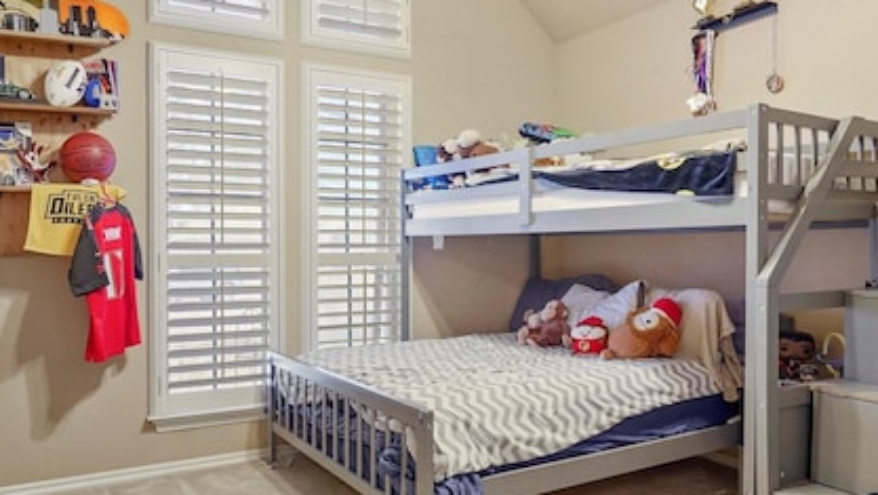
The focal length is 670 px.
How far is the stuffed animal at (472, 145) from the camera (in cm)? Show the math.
Edge pixels: (438, 157), (499, 147)
Physical size ≈ 35.7 cm
Apparent size = √((499 − 438)² + (157 − 147)²) = 62 px
Distance = focal length × physical size ÷ apparent size = 670 × 35.7 ÷ 62 = 385.8 cm
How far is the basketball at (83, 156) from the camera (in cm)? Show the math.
Edge pixels: (56, 157), (116, 157)
Physical size ≈ 28.8 cm
Apparent size = 116 − 56 = 60 px
Distance = focal length × physical size ÷ apparent size = 670 × 28.8 ÷ 60 = 321.6 cm
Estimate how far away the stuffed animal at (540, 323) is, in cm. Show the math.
Edge pixels: (517, 330), (569, 330)
Physical size ≈ 30.2 cm
Apparent size = 569 − 517 = 52 px
Distance = focal length × physical size ÷ apparent size = 670 × 30.2 ÷ 52 = 389.1 cm
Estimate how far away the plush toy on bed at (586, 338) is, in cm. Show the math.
Edge pixels: (569, 335), (608, 335)
Physical size ≈ 20.6 cm
Apparent size = 608 − 569 = 39 px
Distance = focal length × physical size ÷ apparent size = 670 × 20.6 ÷ 39 = 353.9 cm
